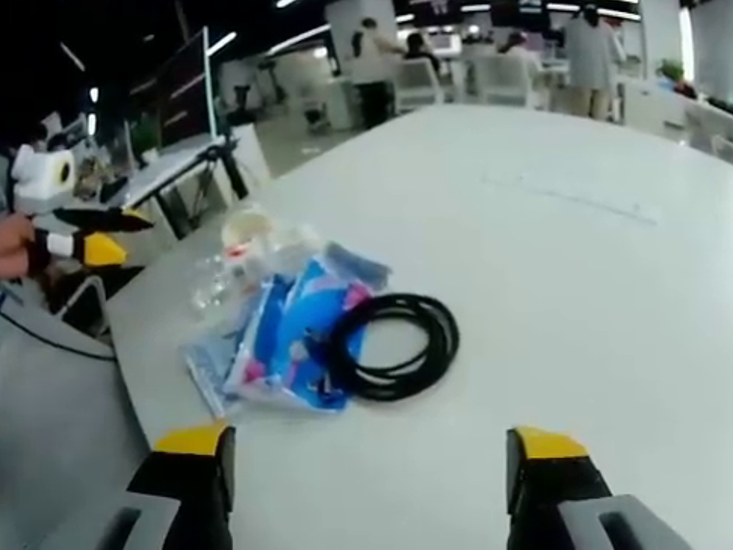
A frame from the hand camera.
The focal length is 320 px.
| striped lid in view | No |
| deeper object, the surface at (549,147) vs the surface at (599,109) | The surface at (599,109) |
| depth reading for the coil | 27 centimetres |
